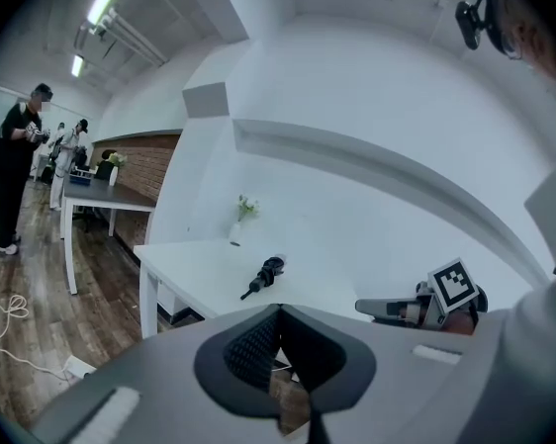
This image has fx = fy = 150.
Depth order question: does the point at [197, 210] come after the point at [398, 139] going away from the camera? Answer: Yes
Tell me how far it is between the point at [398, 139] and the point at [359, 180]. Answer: 29.4 centimetres
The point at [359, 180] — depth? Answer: 76.3 centimetres
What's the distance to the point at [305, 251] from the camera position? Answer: 81.2 centimetres
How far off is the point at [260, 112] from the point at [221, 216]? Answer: 69.7 centimetres
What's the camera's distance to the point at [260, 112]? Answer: 77.4 centimetres
